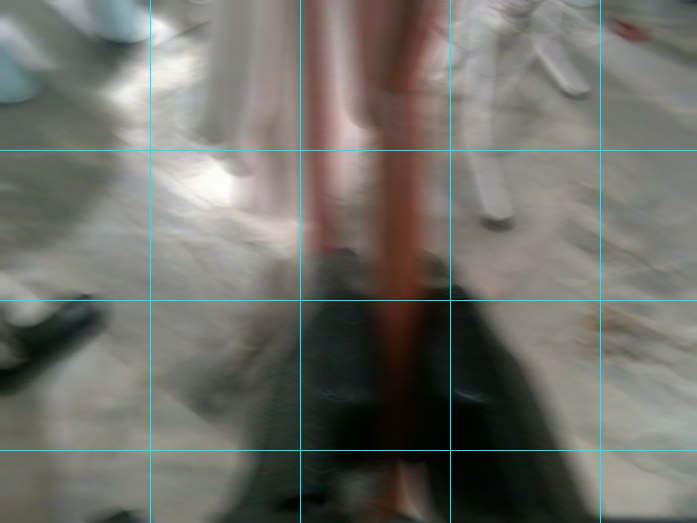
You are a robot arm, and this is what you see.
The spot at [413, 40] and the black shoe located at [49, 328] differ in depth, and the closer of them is the spot at [413, 40].
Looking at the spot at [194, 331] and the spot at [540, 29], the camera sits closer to the spot at [194, 331].
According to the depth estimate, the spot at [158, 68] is thirty-six inches from the camera.
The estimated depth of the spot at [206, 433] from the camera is twenty-seven inches.
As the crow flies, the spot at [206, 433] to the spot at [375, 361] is twenty-eight inches.
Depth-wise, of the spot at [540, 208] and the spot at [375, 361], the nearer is the spot at [375, 361].
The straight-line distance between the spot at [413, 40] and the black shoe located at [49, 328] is twenty-nine inches.
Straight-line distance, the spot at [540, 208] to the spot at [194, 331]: thirty inches.
